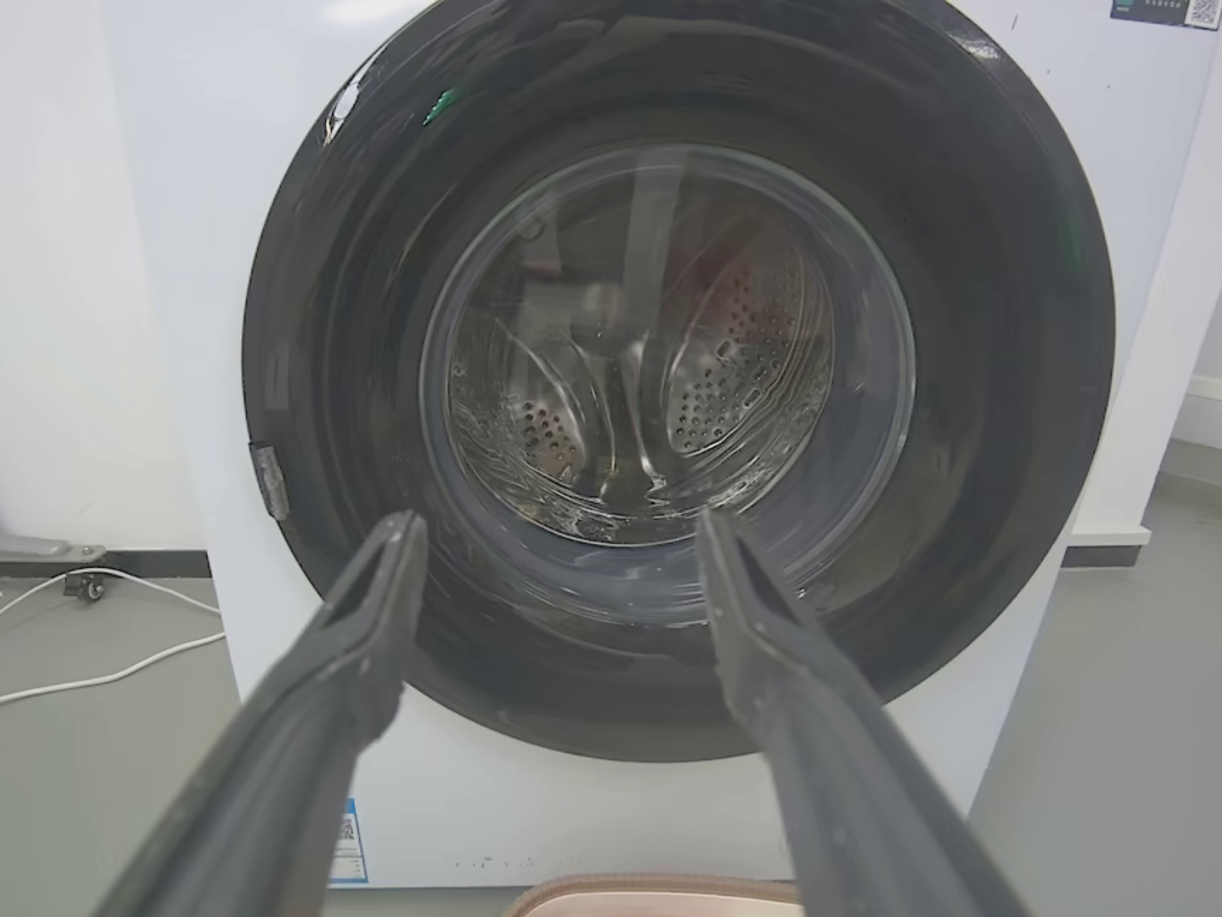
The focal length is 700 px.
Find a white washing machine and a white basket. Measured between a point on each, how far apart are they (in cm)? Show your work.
White washing machine: at (666, 266), depth ≈ 43.8 cm
White basket: at (577, 913), depth ≈ 50.0 cm
Offset in the image plane ≈ 45.3 cm
Depth offset = 50.0 - 43.8 = 6.2 cm
Straight-line distance = sqrt(offset in the image plane^2 + depth offset^2) = sqrt(45.3^2 + 6.2^2) = 45.7 cm
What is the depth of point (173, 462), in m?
1.065
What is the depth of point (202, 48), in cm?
35.4
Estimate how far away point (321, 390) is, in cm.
40.5
